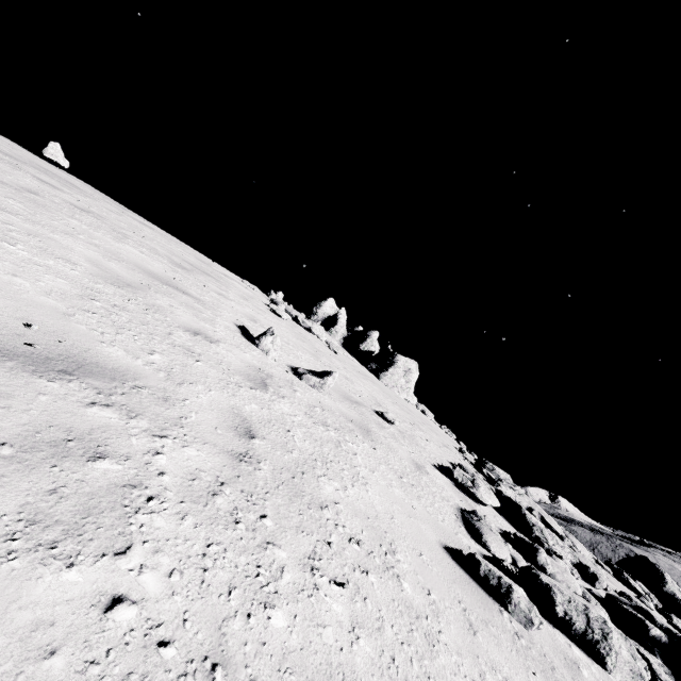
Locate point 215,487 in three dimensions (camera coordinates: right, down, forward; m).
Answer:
(-0.74, 0.88, 2.03)

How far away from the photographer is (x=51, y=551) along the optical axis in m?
1.18

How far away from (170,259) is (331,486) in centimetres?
762

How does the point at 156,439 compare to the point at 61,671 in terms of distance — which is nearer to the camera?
the point at 61,671

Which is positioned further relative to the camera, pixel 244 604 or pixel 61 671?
pixel 244 604

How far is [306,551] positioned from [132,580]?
1028mm

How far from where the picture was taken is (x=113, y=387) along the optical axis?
2270mm

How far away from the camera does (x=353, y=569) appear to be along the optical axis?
2.17 meters

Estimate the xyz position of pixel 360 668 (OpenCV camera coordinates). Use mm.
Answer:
(90, 1496, 1552)

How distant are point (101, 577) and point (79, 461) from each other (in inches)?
23.4

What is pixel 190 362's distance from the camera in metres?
3.52

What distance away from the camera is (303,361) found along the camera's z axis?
25.8ft

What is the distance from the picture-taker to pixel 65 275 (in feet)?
11.3

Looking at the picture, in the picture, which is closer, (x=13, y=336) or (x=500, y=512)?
(x=13, y=336)

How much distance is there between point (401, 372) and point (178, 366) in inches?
768

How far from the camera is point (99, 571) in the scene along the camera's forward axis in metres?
1.22

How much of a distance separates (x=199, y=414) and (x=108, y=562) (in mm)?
1452

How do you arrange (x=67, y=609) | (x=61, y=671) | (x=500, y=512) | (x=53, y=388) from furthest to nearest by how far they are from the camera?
(x=500, y=512) > (x=53, y=388) > (x=67, y=609) > (x=61, y=671)

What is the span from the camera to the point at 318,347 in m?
12.5

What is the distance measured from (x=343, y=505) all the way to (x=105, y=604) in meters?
1.94

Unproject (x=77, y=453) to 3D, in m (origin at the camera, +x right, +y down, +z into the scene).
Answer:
(-1.25, 0.54, 1.62)

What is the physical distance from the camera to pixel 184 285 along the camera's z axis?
6816mm

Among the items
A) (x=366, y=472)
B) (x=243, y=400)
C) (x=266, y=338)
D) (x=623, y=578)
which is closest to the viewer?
(x=243, y=400)
